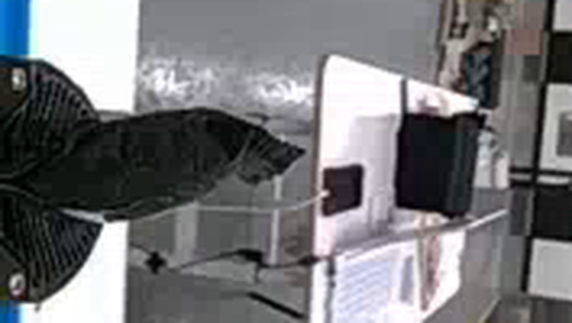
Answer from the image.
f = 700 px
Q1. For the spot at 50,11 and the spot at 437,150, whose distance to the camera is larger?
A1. I'd go with the spot at 437,150.

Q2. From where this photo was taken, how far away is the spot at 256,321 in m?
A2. Estimated at 2.48 metres.

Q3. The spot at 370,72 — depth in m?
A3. Estimated at 1.29 metres.

